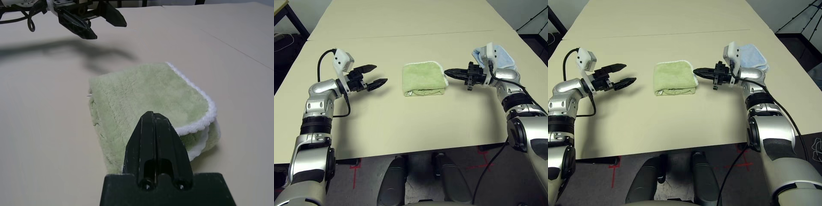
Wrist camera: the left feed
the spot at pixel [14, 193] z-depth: 15 cm.
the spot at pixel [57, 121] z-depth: 21 cm.
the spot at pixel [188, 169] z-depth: 7 cm.
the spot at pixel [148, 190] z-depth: 6 cm.
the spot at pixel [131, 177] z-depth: 6 cm.
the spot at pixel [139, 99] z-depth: 19 cm.
